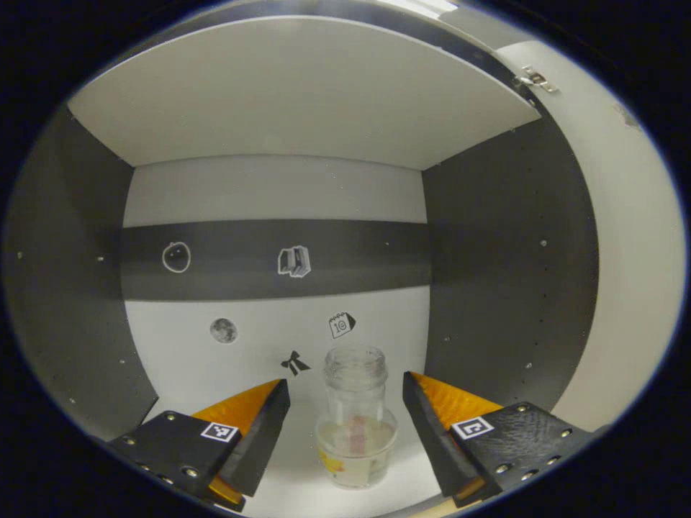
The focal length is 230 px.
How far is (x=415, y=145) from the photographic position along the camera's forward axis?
0.283 m

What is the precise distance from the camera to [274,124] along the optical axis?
0.222 metres

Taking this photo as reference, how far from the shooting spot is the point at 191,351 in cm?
26.3

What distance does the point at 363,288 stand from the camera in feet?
1.132

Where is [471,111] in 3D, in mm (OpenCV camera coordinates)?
(144, -188, 178)

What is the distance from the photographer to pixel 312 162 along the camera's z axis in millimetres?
329

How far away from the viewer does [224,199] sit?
0.954 ft

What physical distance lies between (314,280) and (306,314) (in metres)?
0.057

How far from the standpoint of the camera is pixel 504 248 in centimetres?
23.5

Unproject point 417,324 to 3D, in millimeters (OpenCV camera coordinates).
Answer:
(127, 130, 373)

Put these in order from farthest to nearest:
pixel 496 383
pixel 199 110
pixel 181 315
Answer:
1. pixel 181 315
2. pixel 496 383
3. pixel 199 110

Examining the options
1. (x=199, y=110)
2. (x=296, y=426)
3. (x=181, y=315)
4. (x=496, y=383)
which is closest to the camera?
(x=199, y=110)

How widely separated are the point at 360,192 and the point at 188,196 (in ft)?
0.881

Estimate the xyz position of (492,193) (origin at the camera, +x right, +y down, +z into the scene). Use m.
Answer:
(0.192, -0.096, 0.244)

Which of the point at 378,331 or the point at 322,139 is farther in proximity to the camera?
the point at 378,331

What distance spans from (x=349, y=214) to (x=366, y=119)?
0.534ft

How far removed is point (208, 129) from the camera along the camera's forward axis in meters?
0.201

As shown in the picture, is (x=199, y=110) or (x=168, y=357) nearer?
(x=199, y=110)

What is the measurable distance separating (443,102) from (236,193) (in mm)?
301

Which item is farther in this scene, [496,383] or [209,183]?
[209,183]

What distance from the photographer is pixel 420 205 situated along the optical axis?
383mm

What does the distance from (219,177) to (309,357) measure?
1.114 ft

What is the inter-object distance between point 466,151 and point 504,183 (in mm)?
92
